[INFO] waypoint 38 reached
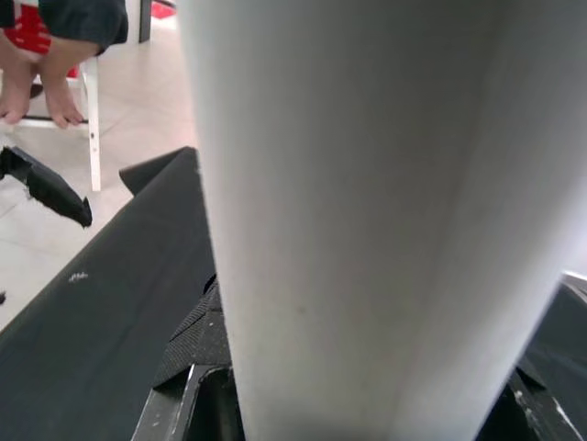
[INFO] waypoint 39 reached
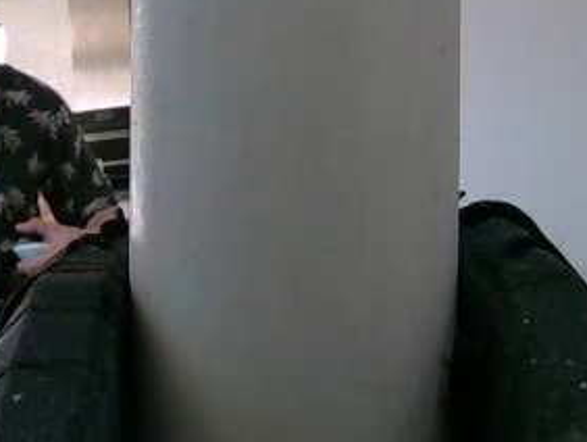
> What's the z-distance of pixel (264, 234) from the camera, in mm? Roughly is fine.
72
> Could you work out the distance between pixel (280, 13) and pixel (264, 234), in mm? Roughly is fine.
19
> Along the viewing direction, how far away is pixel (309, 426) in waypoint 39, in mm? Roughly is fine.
75
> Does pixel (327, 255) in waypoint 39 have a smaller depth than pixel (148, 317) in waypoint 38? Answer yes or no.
yes
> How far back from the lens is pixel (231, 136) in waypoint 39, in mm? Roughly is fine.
71
